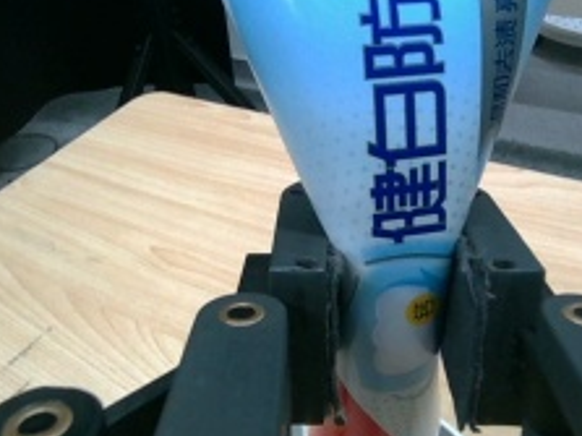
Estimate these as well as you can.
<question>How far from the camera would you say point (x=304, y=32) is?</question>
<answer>6.9 centimeters.</answer>
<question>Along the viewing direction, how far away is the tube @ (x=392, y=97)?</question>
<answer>7.1 centimeters.</answer>
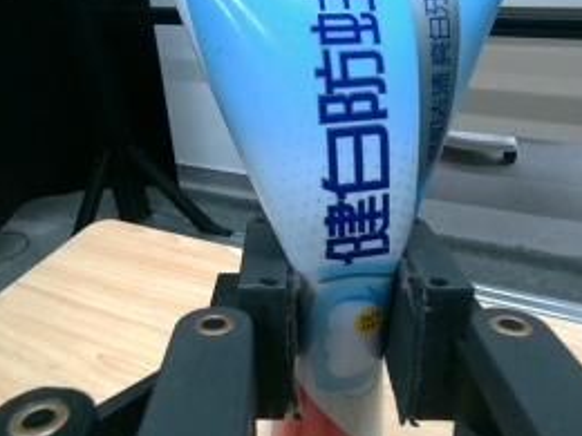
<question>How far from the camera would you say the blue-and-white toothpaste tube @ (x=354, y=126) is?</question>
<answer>7.3 centimeters.</answer>
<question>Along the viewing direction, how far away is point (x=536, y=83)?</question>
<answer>126.4 centimeters.</answer>
